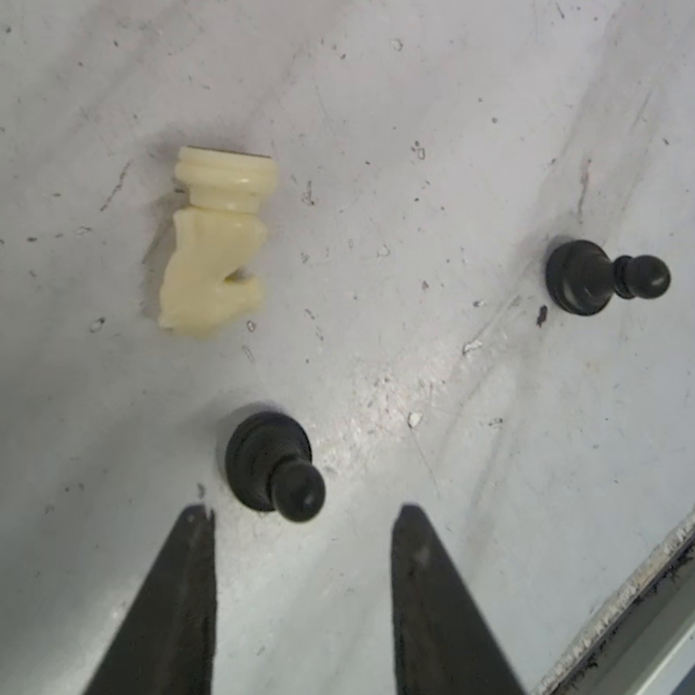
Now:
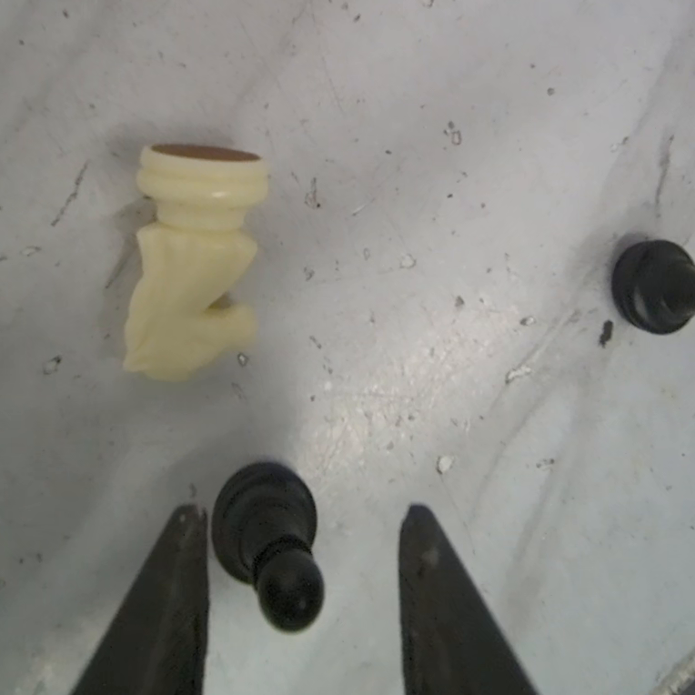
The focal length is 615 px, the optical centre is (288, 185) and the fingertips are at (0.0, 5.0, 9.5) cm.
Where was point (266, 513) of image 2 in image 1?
[272, 444]
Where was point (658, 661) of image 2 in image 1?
[591, 596]
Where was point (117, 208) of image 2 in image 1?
[153, 199]
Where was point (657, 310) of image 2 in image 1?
[581, 296]
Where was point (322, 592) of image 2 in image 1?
[323, 492]
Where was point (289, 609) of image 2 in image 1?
[297, 503]
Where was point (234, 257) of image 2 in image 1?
[250, 236]
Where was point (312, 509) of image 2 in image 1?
[308, 449]
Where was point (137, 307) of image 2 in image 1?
[171, 275]
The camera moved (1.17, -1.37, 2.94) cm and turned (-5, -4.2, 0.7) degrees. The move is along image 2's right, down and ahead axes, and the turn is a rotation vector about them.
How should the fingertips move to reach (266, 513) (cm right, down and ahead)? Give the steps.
In image 1: (272, 444)
Lens distortion: small
Corrected for the turn = (272, 444) rotated by (5, 4.2, -0.7) degrees = (320, 383)
Parallax in y = 383 − 513 = -130 px
Pixels from centre = 383 − 185 = 198 px
Depth = (focal length × move down − pixels from centre × move ahead) ÷ parallax = (615 × (-1.37) − 198 × 2.94) ÷ (-130) = (-842.55 − 582.12) ÷ (-130) = -1424.67 ÷ (-130) = 11.0 cm
Right of the camera ≈ -0.4 cm
Down from the camera ≈ 5.4 cm
From the fingertips = (right, down, depth) − fingertips = (-0.4, 5.4, 11.0) − (0.0, 5.0, 9.5) = (-0.4, 0.4, 1.5) cm
Between the fingers? maybe
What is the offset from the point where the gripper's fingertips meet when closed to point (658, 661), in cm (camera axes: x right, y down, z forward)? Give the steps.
In image 1: (591, 596)
Lens distortion: small
Corrected for the turn = (591, 596) rotated by (5, 4.2, -0.7) degrees = (636, 533)
Parallax in y = 533 − 661 = -128 px
Pixels from centre = 533 − 185 = 348 px
Depth = (focal length × move down − pixels from centre × move ahead) ÷ parallax = (615 × (-1.37) − 348 × 2.94) ÷ (-128) = (-842.55 − 1023.12) ÷ (-128) = -1865.67 ÷ (-128) = 14.6 cm
Right of the camera ≈ 8.8 cm
Down from the camera ≈ 10.6 cm
From the fingertips = (right, down, depth) − fingertips = (8.8, 10.6, 14.6) − (0.0, 5.0, 9.5) = (8.8, 5.6, 5.1) cm
Between the fingers? no
